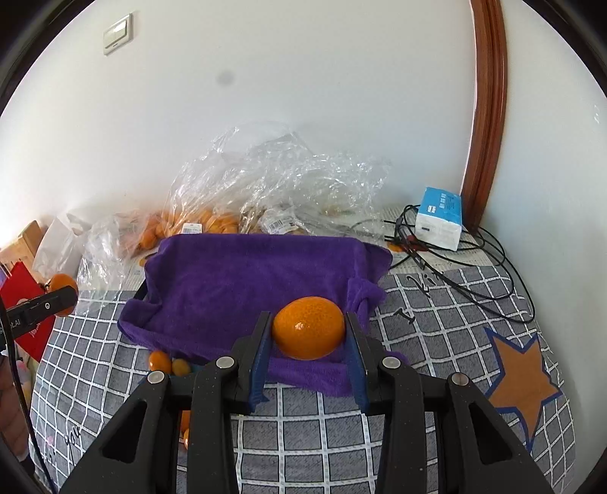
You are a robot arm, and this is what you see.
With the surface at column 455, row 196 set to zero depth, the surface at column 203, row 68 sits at -12 cm.
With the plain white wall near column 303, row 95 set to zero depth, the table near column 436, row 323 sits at -9 cm.
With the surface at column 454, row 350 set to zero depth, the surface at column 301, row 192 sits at 18 cm.
